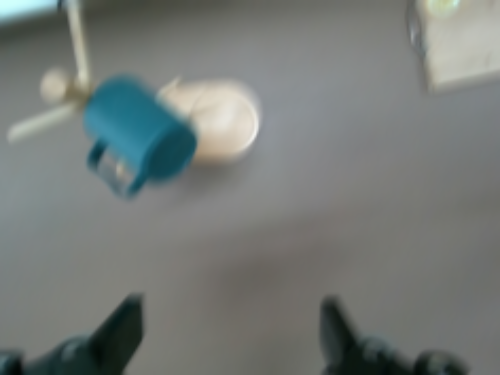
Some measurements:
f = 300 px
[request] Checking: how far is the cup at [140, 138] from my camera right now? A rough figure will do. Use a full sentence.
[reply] The cup at [140, 138] is at a depth of 292 mm.
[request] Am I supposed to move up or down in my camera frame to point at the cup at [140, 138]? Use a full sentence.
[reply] For the fingers to point right at the cup at [140, 138], the wrist-cam view says move up.
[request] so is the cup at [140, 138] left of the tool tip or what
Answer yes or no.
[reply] yes
